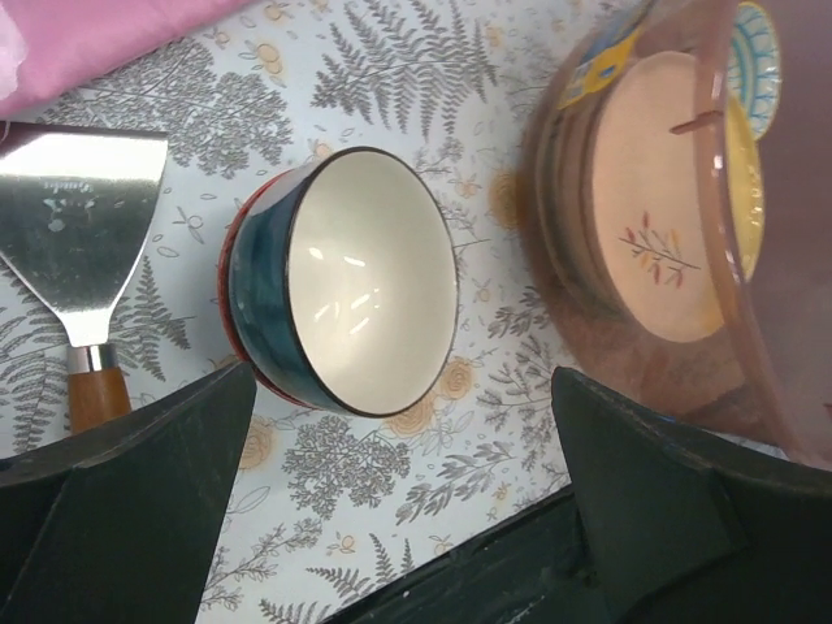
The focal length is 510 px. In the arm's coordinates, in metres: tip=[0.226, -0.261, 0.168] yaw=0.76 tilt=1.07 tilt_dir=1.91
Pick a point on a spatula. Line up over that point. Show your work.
Spatula: pixel (79, 187)
Going straight down, the gripper lands at: (326, 371)
Gap right in the picture ≈ -0.075 m
Gap up in the picture ≈ 0.079 m
Picture right, in the arm's axes = (cos(yaw), sin(yaw)) = (cos(0.76), sin(0.76)) = (0.725, 0.689)
Picture up, in the arm's axes = (-sin(yaw), cos(yaw)) = (-0.689, 0.725)
Move = gap right × picture right + gap up × picture up = -0.075 × (0.725, 0.689) + 0.079 × (-0.689, 0.725) = (-0.109, 0.006) m
New position = tip + move = (0.226, -0.261) + (-0.109, 0.006) = (0.117, -0.255) m
Length of the move = √((-0.109)² + 0.006²) = 0.109 m
Lined up before moving (within 0.02 m)? 0.109 ≥ 0.02, so no
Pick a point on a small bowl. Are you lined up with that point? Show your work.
Small bowl: pixel (339, 298)
Going straight down, the gripper lands at: (326, 371)
Gap right in the picture ≈ 0.030 m
Gap up in the picture ≈ 0.032 m
Picture right, in the arm's axes = (cos(yaw), sin(yaw)) = (cos(0.76), sin(0.76)) = (0.725, 0.689)
Picture up, in the arm's axes = (-sin(yaw), cos(yaw)) = (-0.689, 0.725)
Move = gap right × picture right + gap up × picture up = 0.030 × (0.725, 0.689) + 0.032 × (-0.689, 0.725) = (0.000, 0.044) m
New position = tip + move = (0.226, -0.261) + (0.000, 0.044) = (0.226, -0.217) m
Length of the move = √(0.000² + 0.044²) = 0.044 m
Lined up (within 0.02 m)? 0.044 ≥ 0.02, so no
